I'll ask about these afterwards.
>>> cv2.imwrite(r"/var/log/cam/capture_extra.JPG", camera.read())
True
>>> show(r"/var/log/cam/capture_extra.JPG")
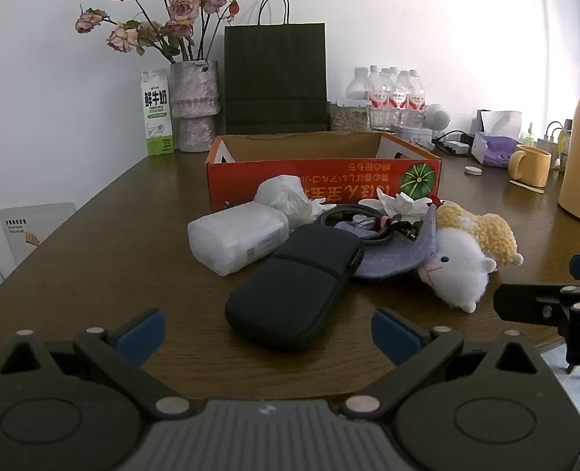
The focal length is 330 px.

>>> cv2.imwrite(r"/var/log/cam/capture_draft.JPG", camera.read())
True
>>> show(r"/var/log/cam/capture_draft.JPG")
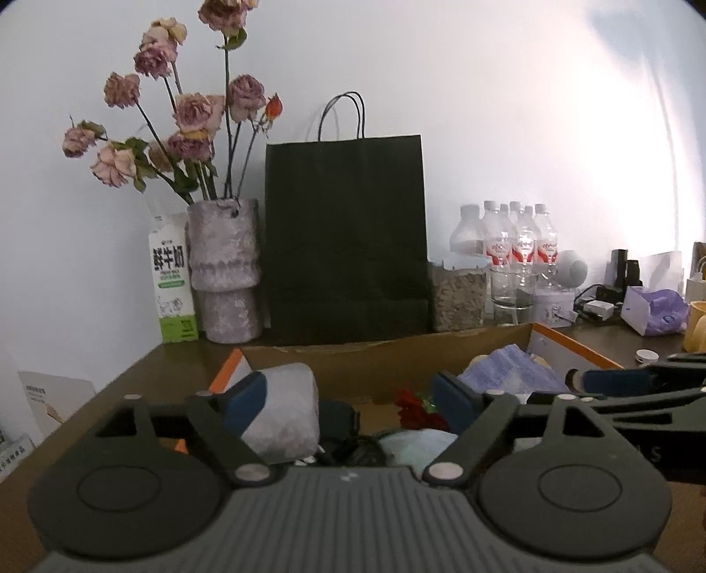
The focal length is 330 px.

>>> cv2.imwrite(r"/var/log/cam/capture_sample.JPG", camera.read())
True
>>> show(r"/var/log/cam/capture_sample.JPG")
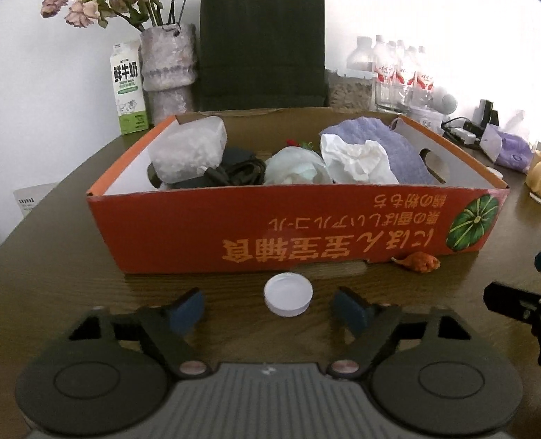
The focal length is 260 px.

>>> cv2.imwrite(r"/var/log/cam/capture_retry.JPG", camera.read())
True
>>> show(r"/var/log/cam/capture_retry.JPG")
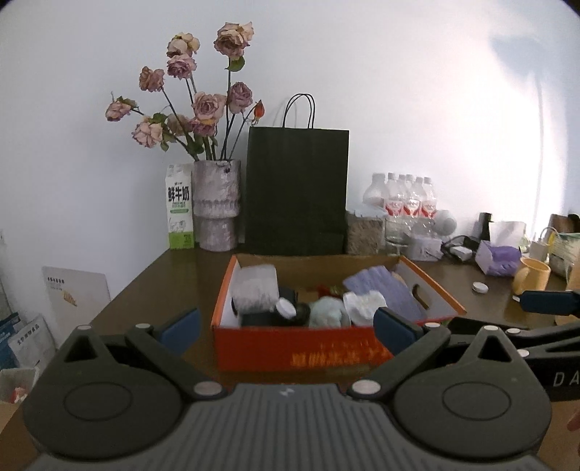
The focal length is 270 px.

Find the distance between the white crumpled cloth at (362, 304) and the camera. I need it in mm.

approximately 362 millimeters

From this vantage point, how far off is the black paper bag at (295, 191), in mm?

approximately 671 millimeters

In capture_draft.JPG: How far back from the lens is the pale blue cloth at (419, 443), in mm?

approximately 174 millimeters

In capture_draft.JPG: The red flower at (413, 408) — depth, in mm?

approximately 259 millimeters

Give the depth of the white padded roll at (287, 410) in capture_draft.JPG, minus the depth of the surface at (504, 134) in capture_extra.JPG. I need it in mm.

-492 millimeters

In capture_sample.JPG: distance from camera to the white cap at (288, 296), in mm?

approximately 159 millimeters

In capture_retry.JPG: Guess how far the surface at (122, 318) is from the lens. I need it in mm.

approximately 388 millimeters

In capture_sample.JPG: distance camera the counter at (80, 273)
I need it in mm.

approximately 183 millimeters

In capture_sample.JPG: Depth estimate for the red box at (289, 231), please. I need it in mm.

approximately 160 millimeters

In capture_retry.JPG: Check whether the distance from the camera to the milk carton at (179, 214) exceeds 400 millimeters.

yes

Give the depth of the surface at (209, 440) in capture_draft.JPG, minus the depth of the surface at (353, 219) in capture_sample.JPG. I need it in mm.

-88 millimeters

